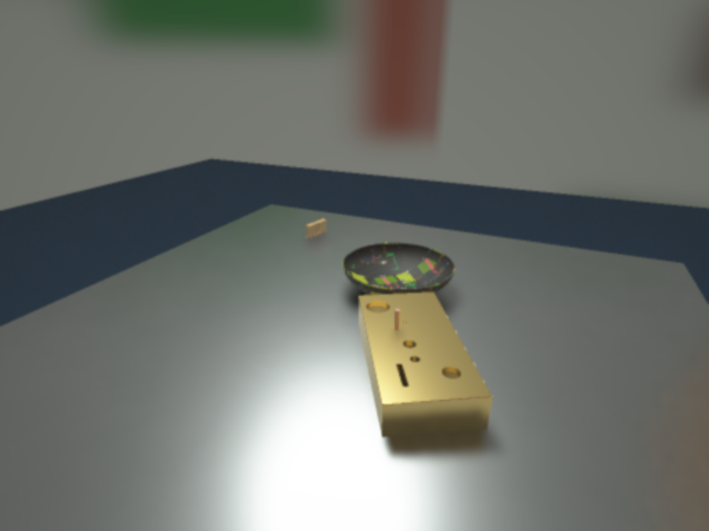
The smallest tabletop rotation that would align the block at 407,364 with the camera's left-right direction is 84 degrees.
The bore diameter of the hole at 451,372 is 0.020 meters.
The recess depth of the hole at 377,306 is 0.008 meters.
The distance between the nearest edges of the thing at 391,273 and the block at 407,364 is 0.006 meters.
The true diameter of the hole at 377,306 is 0.032 meters.
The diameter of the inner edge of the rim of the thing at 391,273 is 0.181 meters.
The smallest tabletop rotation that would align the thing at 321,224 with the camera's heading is 39 degrees.
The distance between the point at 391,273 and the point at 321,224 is 0.258 meters.
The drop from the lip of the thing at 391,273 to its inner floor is 0.042 meters.
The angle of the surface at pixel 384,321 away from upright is 90 degrees.
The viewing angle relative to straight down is 65 degrees.
